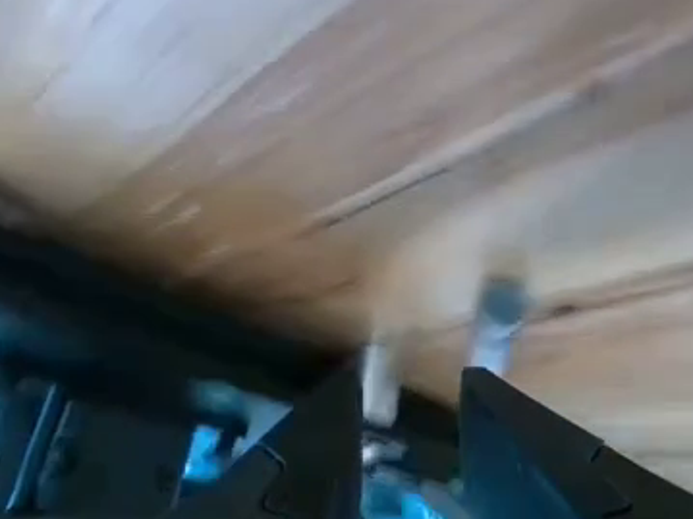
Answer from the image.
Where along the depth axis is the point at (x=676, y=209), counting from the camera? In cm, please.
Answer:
~8.6 centimeters.
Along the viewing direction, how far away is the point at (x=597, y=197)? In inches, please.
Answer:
~3.5 inches.
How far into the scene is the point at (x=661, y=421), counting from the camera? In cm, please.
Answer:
~18.2 centimeters.
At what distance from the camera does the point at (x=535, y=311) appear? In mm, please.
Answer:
~127 millimeters.
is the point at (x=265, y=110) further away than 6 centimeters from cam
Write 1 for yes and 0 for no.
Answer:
1
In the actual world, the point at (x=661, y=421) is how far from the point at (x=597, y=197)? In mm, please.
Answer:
~125 millimeters.
